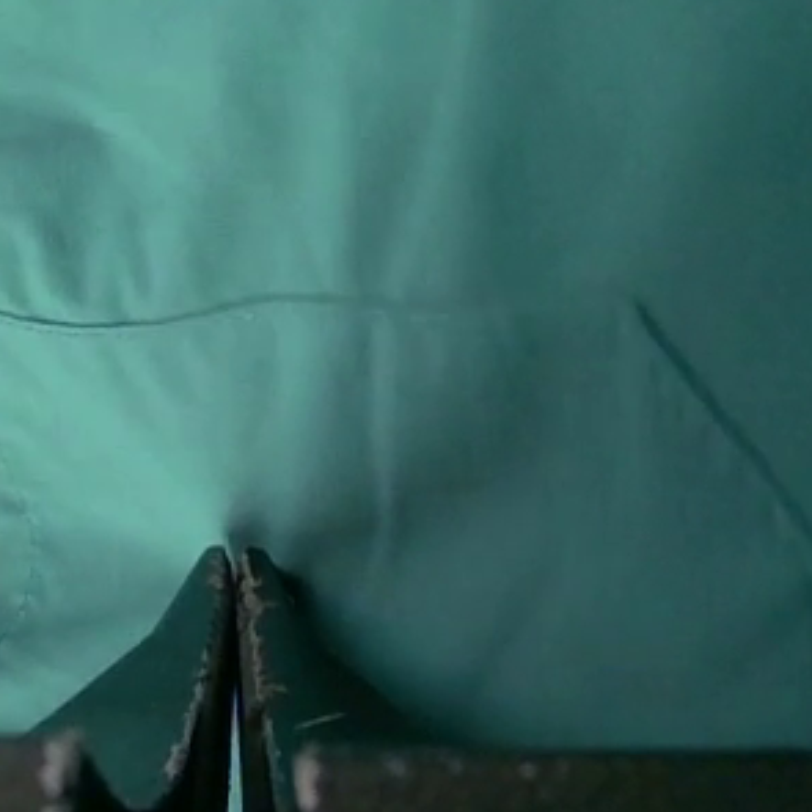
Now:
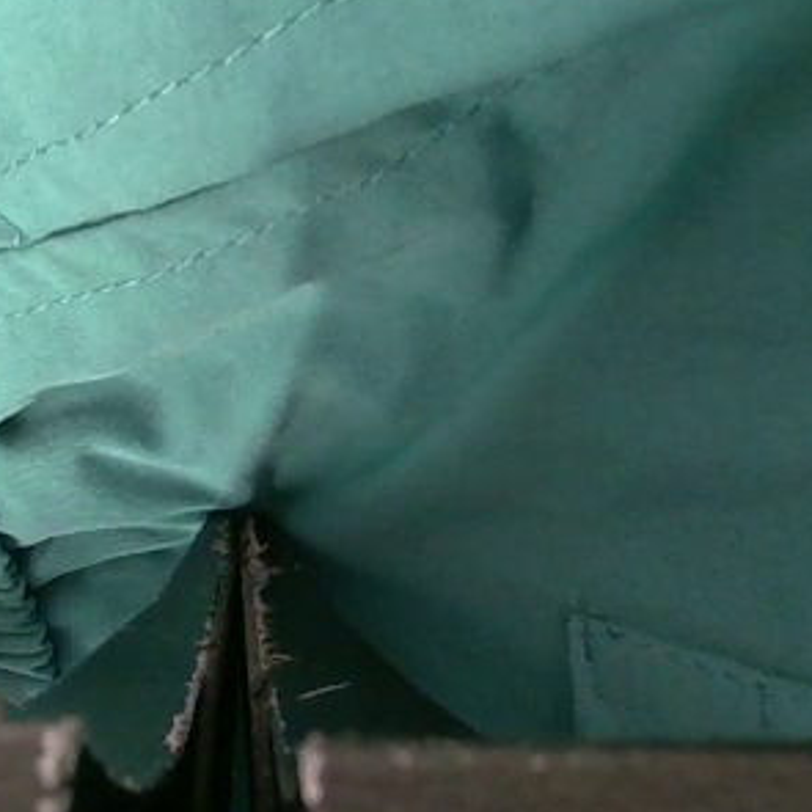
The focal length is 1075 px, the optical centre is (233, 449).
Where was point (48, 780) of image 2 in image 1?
on the gripper
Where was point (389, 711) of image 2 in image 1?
on the gripper
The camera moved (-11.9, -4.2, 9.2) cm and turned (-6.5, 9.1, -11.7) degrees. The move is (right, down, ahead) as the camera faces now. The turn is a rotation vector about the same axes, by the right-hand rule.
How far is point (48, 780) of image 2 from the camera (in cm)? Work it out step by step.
In image 1: it moves with the camera, so can't triangulate
Depth by eye ≈ 3.5 cm
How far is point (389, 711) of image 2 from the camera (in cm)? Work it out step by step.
In image 1: it moves with the camera, so can't triangulate
Depth by eye ≈ 8.7 cm
